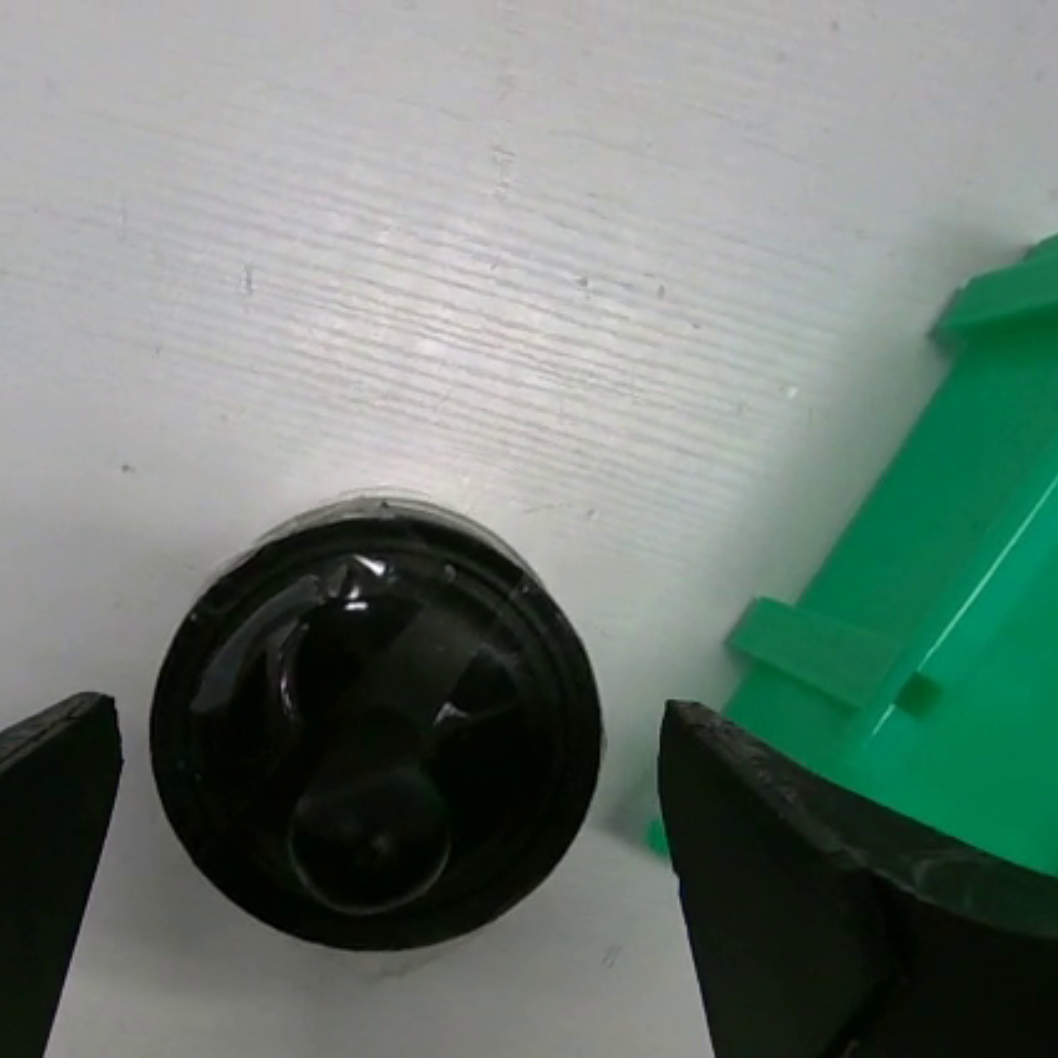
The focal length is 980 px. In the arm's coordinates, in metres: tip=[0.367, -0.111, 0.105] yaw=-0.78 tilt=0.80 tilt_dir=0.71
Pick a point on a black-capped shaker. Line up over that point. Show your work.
Black-capped shaker: pixel (377, 748)
Going straight down, the gripper lands at: (384, 717)
Error right in the picture ≈ -0.001 m
Error up in the picture ≈ 0.004 m
Picture right, in the arm's axes = (cos(yaw), sin(yaw)) = (cos(-0.78), sin(-0.78)) = (0.711, -0.703)
Picture up, in the arm's axes = (-sin(yaw), cos(yaw)) = (0.703, 0.711)
Move = error right * picture right + error up * picture up = -0.001 * (0.711, -0.703) + 0.004 * (0.703, 0.711) = (0.002, 0.004) m
New position = tip + move = (0.367, -0.111) + (0.002, 0.004) = (0.369, -0.107) m
Distance to move = sqrt(0.002^2 + 0.004^2) = 0.004 m
Lined up before moving (within 0.02 m)? 0.004 < 0.02, so yes
